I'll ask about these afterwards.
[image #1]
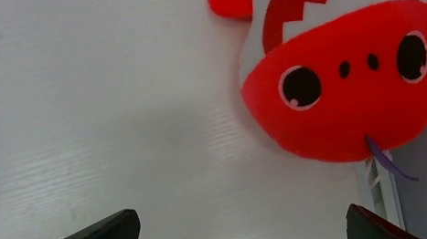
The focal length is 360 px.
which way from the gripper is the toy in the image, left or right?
right
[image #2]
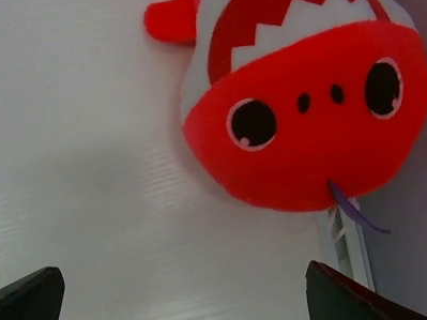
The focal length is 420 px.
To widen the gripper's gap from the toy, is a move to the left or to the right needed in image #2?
left
